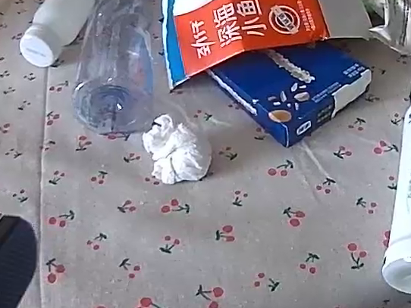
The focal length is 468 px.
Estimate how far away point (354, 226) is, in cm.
27.3
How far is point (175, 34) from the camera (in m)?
0.38
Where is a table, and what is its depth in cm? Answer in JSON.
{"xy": [175, 280], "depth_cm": 25.1}
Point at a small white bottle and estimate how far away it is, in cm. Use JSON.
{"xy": [65, 8], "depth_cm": 42.8}
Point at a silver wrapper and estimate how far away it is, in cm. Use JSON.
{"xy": [407, 26], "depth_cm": 37.8}
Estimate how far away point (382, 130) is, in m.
0.33
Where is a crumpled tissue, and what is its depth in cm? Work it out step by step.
Pixel: (179, 150)
Edge pixels: (151, 124), (199, 180)
Apparent size = √((199 - 151)² + (180 - 124)²) = 74 px
True size ≈ 4.9 cm
Depth = focal length · true size / apparent size = 468 · 4.9 / 74 = 31.0 cm
